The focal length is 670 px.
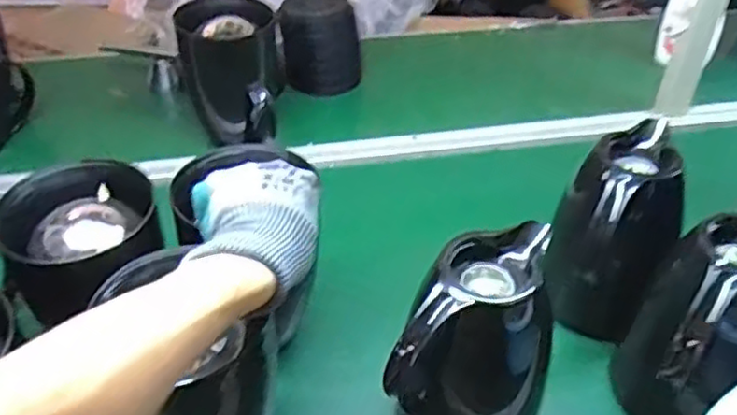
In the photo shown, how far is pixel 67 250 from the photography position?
568 mm

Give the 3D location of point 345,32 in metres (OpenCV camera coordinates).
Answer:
(-0.037, -0.278, 1.060)

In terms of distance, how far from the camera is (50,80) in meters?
0.983

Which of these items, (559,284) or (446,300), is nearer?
(446,300)

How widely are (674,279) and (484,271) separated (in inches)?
7.12

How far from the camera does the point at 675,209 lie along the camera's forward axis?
0.640 metres

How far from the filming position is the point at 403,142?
97.4 cm

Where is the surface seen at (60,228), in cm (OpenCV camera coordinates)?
(-26.3, 1.8, 57.7)

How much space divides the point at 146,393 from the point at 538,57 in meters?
0.874

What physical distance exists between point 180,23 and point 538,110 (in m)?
0.557

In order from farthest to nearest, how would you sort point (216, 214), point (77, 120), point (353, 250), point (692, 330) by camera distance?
point (77, 120)
point (353, 250)
point (692, 330)
point (216, 214)

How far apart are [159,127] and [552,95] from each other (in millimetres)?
632

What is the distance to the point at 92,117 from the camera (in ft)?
3.220

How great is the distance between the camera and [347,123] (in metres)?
1.098

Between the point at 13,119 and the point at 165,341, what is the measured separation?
2.573 ft

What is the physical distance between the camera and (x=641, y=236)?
65.1cm

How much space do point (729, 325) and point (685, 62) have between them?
1.858 feet

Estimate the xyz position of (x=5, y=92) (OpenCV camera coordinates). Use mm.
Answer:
(-508, -162, 942)

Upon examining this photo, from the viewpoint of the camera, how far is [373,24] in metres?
1.462

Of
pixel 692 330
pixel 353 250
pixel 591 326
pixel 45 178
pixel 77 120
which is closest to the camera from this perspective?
pixel 692 330

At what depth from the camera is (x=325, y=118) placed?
1088 millimetres

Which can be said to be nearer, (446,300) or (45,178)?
(446,300)

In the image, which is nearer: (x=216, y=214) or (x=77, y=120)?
(x=216, y=214)
